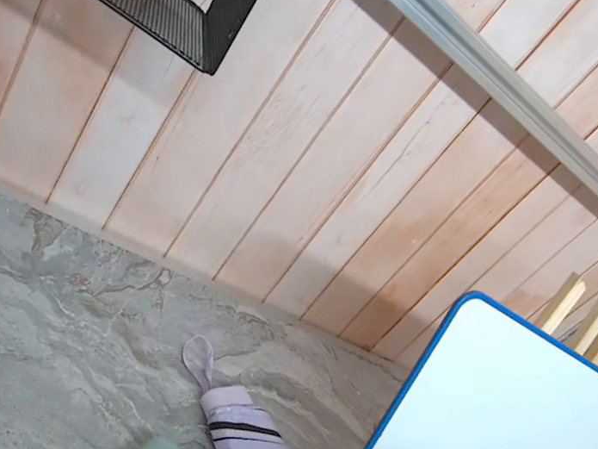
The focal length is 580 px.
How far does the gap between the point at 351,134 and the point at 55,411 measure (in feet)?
1.32

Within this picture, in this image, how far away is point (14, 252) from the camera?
559 millimetres

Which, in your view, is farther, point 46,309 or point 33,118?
point 33,118

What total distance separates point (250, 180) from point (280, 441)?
28.2 centimetres

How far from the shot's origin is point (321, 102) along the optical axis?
64.2 cm

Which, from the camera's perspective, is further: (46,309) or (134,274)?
(134,274)

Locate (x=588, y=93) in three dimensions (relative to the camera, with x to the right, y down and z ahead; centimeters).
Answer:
(32.8, -13.3, 67.1)

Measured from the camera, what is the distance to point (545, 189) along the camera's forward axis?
74.6 cm

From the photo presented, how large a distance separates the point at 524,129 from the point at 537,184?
0.272 ft

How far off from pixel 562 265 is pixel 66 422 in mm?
682

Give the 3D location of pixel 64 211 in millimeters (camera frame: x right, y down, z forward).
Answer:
(-259, -8, 664)

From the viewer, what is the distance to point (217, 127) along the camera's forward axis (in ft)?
2.10

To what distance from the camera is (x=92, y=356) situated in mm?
530

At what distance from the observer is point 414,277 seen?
0.80 metres

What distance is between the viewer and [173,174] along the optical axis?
662mm

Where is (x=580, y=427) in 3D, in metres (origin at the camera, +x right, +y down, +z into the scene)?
(0.282, 0.191, 0.547)

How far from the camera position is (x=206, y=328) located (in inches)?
25.56

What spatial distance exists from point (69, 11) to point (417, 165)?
391 millimetres

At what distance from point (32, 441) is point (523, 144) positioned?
1.964 ft

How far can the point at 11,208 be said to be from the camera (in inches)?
23.46
